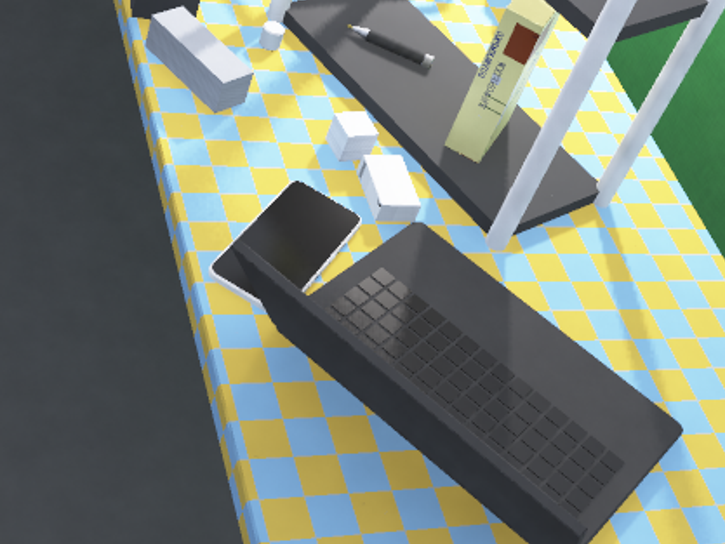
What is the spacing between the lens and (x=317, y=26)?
54.19 inches

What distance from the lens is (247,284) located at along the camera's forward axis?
1.107 m

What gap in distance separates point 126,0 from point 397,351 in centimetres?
49.3

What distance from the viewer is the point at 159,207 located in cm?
201.7

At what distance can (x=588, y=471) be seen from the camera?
1072mm

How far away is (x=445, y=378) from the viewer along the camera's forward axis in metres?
1.096

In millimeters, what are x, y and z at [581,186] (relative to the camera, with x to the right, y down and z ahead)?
(217, -84, 1322)

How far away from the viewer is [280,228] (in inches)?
45.85

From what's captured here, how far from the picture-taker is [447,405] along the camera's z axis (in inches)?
42.33

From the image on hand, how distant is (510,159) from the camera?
4.327 feet

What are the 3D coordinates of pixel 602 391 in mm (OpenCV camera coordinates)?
(204, 102, 1139)
